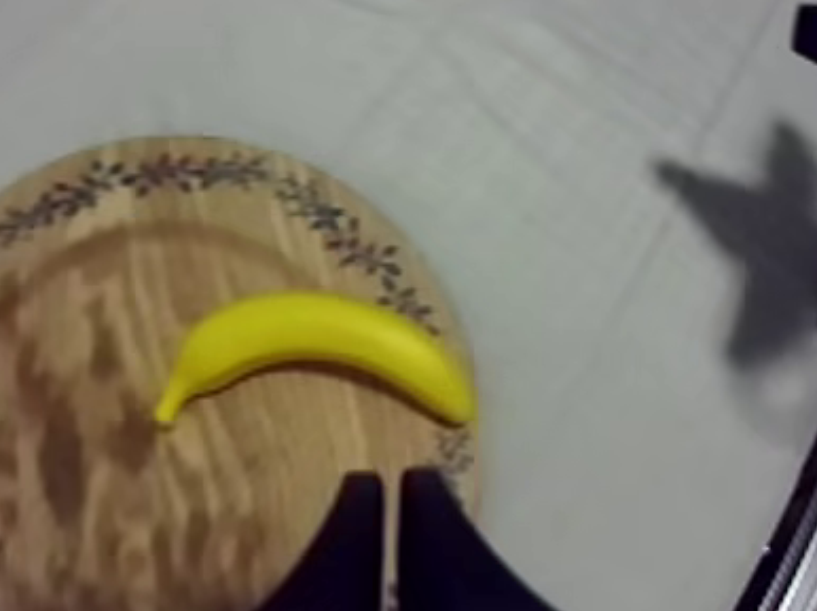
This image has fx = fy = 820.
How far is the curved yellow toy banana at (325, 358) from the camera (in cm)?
40.1
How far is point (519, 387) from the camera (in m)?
0.43
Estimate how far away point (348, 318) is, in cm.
40.0
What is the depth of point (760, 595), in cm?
39.7
